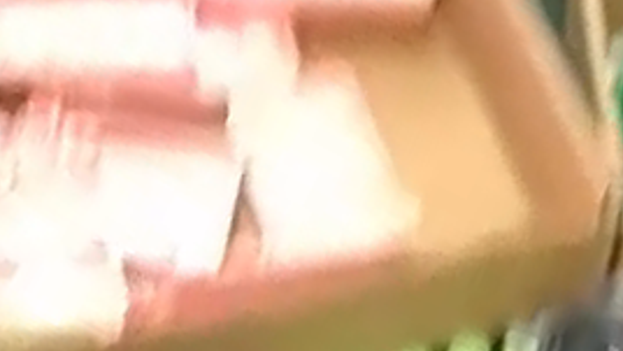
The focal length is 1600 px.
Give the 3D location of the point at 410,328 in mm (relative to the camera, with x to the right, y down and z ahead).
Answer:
(31, 49, 509)

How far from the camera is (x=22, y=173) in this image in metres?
0.560

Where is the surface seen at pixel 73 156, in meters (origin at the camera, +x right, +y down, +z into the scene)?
(-0.078, -0.006, 0.544)

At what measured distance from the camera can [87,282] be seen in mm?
535

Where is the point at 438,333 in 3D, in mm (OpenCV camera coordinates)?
(41, 51, 516)

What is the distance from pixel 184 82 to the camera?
596 millimetres

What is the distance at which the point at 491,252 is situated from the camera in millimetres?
492

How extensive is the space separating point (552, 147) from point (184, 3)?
0.160m

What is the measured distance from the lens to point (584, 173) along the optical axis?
0.503 meters

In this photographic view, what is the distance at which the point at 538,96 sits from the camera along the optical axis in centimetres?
52.2

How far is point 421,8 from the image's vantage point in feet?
2.006

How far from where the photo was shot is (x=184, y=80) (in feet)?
1.958

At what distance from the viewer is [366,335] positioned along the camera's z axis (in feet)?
1.656

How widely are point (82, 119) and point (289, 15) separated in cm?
9.4
